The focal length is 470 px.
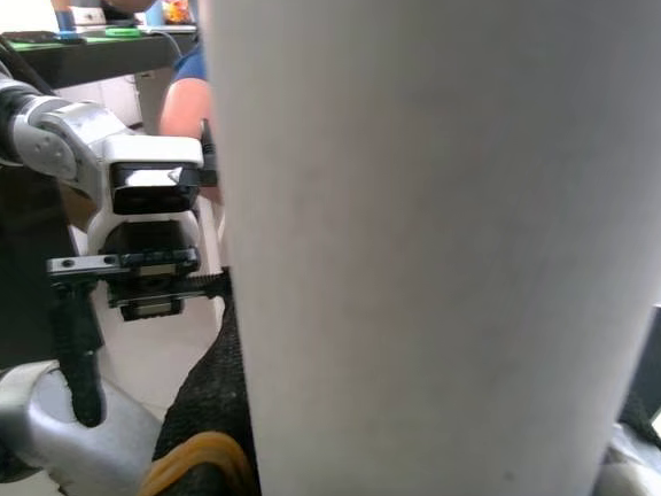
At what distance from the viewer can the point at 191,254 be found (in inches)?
9.29

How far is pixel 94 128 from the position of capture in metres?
0.289

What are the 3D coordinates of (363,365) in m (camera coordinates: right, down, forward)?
(0.004, 0.013, 0.051)

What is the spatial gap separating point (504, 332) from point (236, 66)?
4.0 centimetres

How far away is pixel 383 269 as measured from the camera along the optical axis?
0.045m

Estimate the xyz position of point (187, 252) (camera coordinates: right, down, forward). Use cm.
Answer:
(-7.3, 0.2, 23.5)

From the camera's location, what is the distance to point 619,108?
3.8 cm

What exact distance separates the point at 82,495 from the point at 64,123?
271 millimetres

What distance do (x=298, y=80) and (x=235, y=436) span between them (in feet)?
0.154

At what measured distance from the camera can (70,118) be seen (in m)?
0.287

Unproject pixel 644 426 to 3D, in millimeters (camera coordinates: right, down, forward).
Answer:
(46, 26, 67)

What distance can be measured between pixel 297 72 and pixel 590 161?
0.029 m

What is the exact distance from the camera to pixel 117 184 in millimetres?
221

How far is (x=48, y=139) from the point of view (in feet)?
0.969

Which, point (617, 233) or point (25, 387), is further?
point (25, 387)

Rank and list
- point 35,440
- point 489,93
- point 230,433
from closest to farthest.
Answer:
point 489,93 → point 230,433 → point 35,440

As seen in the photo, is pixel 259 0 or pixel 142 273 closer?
pixel 259 0

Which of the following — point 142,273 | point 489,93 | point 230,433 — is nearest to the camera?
point 489,93

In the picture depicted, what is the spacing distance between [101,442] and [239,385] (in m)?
0.330

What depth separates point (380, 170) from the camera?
4.3 cm

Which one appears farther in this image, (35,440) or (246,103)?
(35,440)

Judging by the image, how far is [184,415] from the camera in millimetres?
63

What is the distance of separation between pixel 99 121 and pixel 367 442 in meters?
0.303
